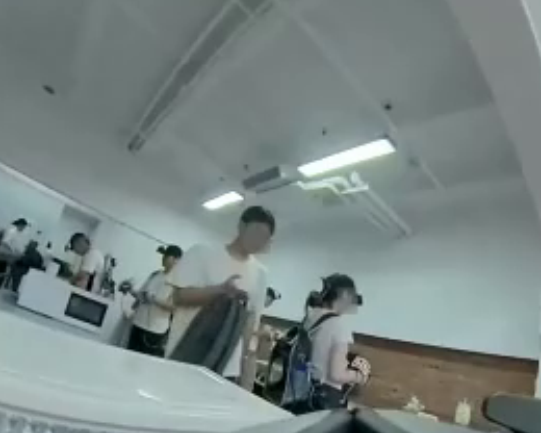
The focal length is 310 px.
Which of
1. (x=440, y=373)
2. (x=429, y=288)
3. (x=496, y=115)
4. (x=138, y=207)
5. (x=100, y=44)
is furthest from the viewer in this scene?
(x=138, y=207)

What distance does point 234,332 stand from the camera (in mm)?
1372

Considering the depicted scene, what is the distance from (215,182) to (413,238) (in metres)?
3.823

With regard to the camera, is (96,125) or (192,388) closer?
(192,388)

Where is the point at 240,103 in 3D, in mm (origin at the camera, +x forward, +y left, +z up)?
(3811, 386, 1357)

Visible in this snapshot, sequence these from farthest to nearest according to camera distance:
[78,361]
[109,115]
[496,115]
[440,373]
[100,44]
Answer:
[109,115]
[100,44]
[440,373]
[496,115]
[78,361]

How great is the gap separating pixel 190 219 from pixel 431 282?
4.591 m

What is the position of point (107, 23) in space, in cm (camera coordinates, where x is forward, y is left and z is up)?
(330.5, 190.6, 216.9)

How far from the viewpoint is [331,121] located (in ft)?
11.445

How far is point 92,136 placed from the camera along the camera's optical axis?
551.2 centimetres

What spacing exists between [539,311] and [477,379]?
3.029 ft

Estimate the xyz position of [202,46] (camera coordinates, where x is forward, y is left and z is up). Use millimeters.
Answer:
(3193, 743, 1745)

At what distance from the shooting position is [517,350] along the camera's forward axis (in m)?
2.134

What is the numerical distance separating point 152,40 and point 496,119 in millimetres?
3612

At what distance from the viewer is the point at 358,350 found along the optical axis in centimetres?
360.0

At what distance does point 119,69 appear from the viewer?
13.114 feet

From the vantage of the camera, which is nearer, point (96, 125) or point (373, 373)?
point (373, 373)

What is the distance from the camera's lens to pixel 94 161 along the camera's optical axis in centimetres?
550.8

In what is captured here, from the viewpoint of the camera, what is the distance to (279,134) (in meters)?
4.063

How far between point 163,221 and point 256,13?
4354mm

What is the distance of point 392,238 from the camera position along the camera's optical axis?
12.927 ft

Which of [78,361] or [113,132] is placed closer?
[78,361]

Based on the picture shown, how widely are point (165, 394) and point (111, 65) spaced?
15.417 ft
